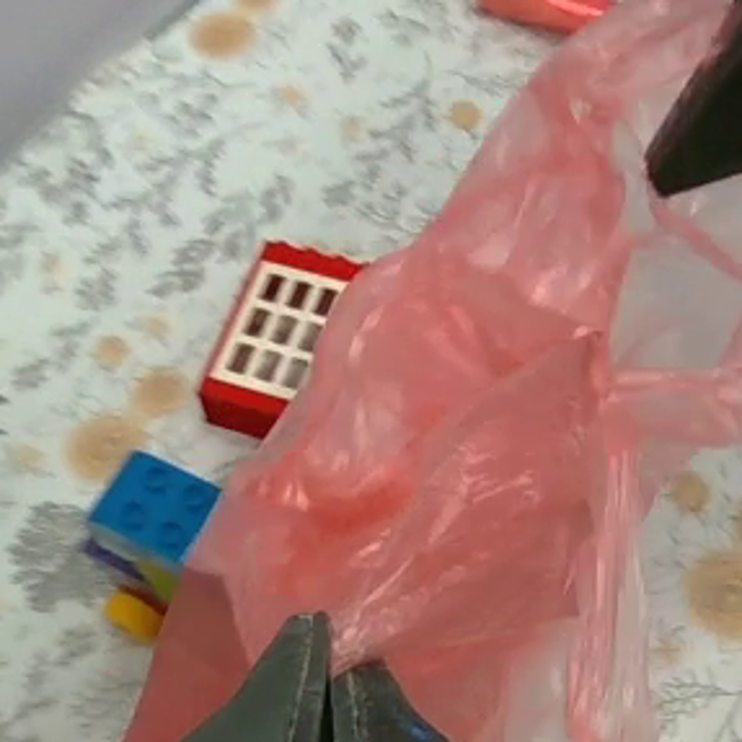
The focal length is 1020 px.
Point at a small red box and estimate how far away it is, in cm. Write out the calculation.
Position in the image: (259, 368)
Endpoints: (224, 425), (315, 251)
Size in the image = √((315 − 224)² + (425 − 251)²) = 196 px
Real size ≈ 10.2 cm
Depth = focal length × real size / size in the image = 1020 × 10.2 / 196 = 53.1 cm
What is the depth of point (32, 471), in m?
0.513
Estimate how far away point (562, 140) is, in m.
0.220
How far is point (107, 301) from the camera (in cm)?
55.2
